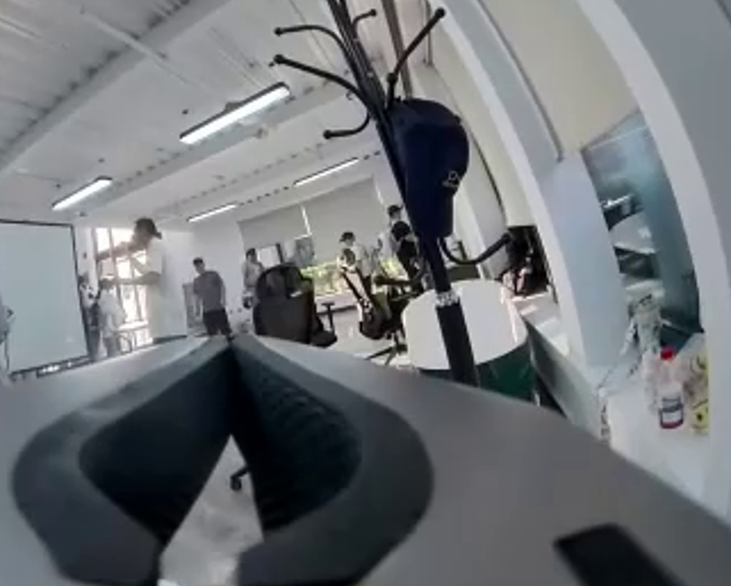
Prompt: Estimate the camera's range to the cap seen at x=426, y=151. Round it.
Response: In camera coordinates, the cap seen at x=426, y=151 has a depth of 24 inches.

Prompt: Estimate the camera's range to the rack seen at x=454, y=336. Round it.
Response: In camera coordinates, the rack seen at x=454, y=336 has a depth of 29 inches.

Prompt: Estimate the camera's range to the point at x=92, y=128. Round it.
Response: In camera coordinates, the point at x=92, y=128 has a depth of 92 inches.

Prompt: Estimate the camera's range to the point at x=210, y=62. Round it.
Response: In camera coordinates, the point at x=210, y=62 has a depth of 85 inches.

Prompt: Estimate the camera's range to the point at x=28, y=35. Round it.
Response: In camera coordinates, the point at x=28, y=35 has a depth of 40 inches.

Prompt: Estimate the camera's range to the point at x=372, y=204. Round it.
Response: In camera coordinates, the point at x=372, y=204 has a depth of 164 inches.

